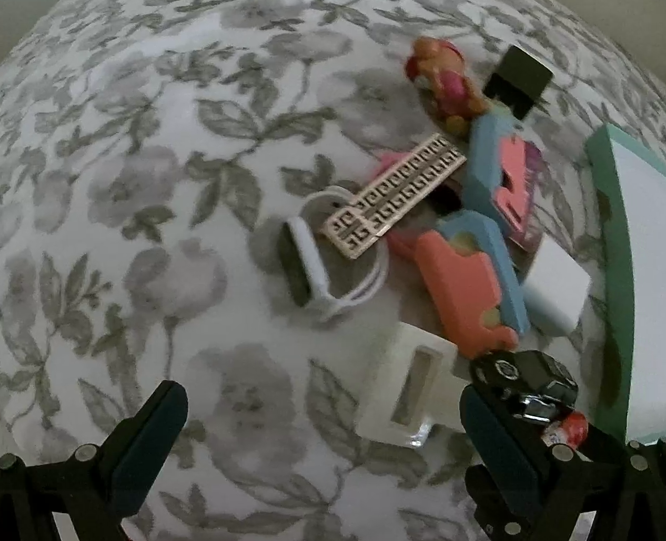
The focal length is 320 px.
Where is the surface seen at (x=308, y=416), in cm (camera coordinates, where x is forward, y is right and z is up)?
(14.2, -1.2, -6.9)

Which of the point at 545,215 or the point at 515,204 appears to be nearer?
the point at 515,204

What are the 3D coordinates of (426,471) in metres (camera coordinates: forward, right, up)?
(0.136, 0.048, -0.100)

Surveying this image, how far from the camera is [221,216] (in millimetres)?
164

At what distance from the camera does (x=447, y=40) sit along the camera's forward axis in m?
0.203

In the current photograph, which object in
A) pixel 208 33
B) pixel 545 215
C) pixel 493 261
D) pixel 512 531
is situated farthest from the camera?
pixel 208 33

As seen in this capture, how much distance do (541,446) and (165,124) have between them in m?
0.248

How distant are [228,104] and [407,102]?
11.4cm

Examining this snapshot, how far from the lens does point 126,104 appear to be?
18.5 centimetres

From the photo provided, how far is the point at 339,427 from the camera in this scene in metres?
0.141

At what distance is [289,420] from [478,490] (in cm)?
9.6

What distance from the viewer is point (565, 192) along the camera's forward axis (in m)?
0.175

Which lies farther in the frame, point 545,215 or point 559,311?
point 545,215

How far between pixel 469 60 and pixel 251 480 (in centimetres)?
31.4

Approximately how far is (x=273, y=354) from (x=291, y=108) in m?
0.144

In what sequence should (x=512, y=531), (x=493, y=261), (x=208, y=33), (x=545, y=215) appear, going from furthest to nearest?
(x=208, y=33) → (x=545, y=215) → (x=493, y=261) → (x=512, y=531)

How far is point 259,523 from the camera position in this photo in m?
0.127

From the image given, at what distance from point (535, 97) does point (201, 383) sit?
26.8cm

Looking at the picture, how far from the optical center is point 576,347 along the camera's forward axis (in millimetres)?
152

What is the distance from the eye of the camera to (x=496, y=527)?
84mm

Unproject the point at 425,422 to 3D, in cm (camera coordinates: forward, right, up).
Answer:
(12.7, 4.1, -6.6)

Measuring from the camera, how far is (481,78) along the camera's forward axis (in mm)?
194

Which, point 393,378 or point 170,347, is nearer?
point 393,378
